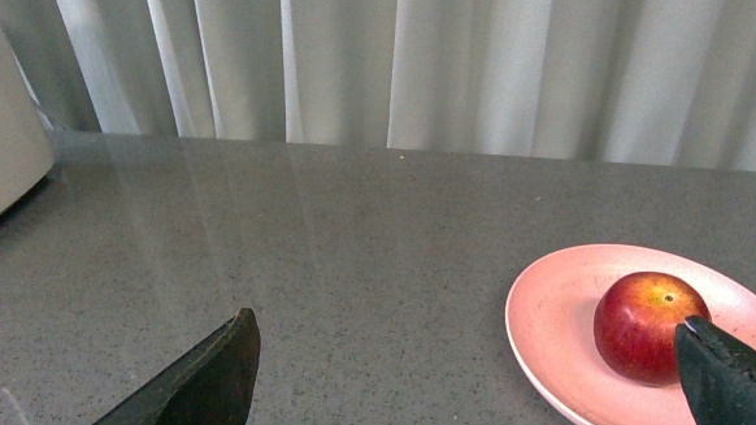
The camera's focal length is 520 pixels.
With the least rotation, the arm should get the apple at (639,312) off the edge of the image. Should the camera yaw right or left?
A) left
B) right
A
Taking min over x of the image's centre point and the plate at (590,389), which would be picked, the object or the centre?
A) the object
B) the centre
B
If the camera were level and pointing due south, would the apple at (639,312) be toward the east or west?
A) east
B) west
B
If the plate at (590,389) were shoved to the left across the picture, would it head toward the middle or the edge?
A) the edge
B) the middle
B
